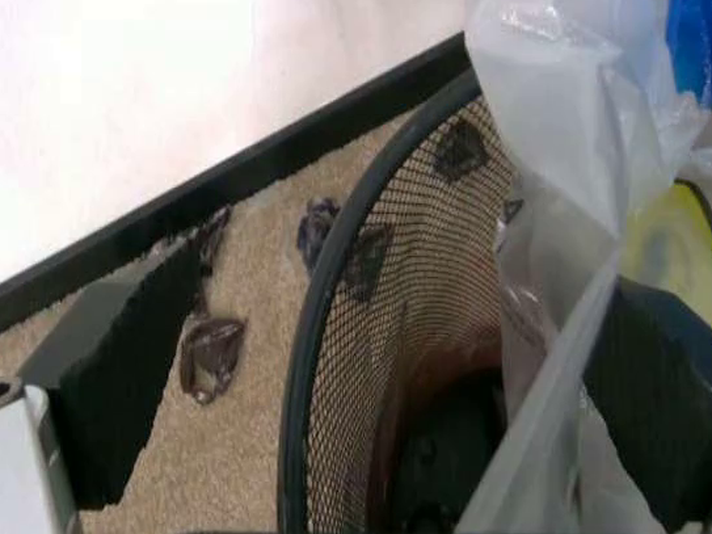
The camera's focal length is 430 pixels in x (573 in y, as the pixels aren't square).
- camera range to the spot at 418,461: 0.36 metres.
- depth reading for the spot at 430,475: 0.35 metres.
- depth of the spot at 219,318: 0.43 metres.
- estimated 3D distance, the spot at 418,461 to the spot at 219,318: 0.22 metres.
